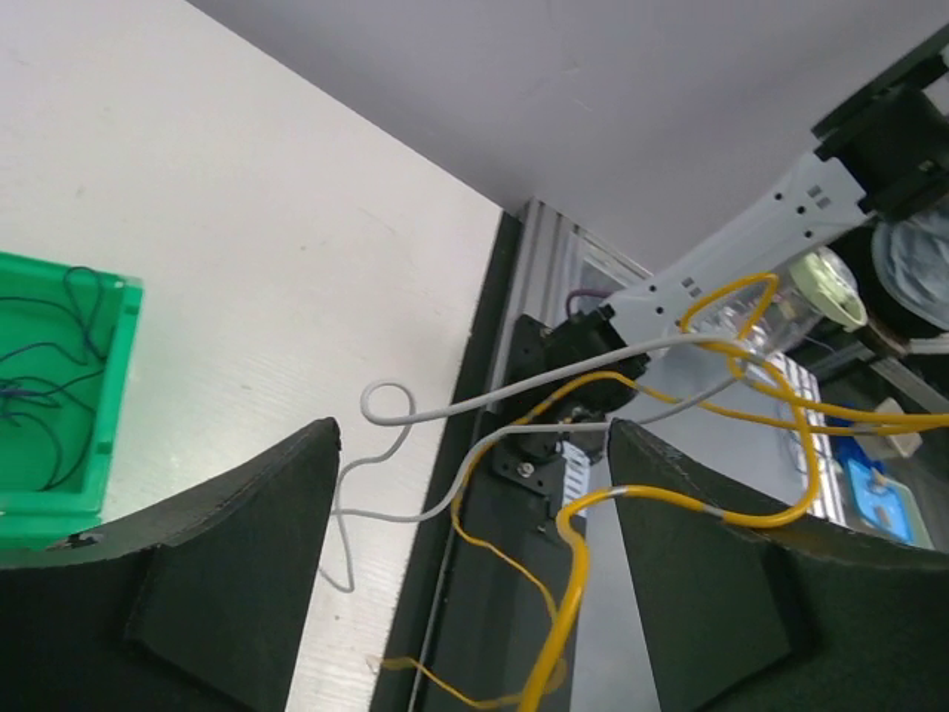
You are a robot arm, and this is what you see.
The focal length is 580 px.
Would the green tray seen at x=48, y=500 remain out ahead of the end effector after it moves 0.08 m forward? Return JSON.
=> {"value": false}
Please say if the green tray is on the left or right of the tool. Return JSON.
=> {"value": "left"}
